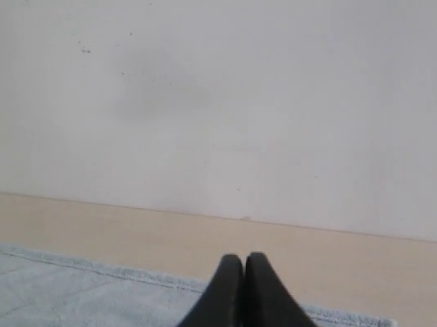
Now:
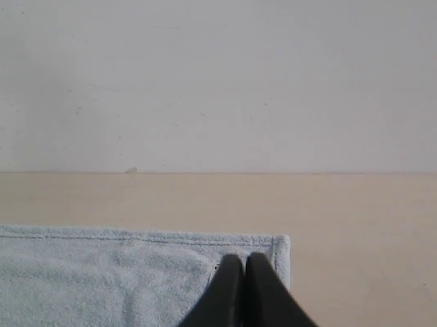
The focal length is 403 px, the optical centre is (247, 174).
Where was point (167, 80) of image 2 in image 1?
[285, 146]
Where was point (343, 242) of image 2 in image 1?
out of view
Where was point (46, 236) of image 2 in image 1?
[177, 286]
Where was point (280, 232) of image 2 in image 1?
[385, 313]
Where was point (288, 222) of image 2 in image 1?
[395, 302]
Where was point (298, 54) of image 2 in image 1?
[419, 131]
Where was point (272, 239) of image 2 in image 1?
[379, 323]
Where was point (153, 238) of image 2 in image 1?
hidden
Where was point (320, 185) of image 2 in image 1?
[431, 259]
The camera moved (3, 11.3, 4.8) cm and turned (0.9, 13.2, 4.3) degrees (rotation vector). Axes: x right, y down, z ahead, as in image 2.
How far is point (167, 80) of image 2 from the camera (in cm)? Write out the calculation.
Match in image 1: (285, 146)
Lens distortion: small
Without the rotation = (285, 146) rotated by (-0.9, -13.2, -4.3) degrees = (190, 153)
Parallax in y = 153 - 80 = 73 px
Pixels from centre = 153 - 174 = -21 px
Depth = (focal length * move down - pixels from centre * move ahead) / parallax = (403 * 11.3 - (-21) * 4.8) / 73 = (4553.9 - (-100.8)) / 73 = 4654.7 / 73 = 63.8 cm
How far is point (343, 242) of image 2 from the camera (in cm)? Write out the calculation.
Match in image 1: out of view, so can't triangulate
Depth by eye ~ 51.0 cm
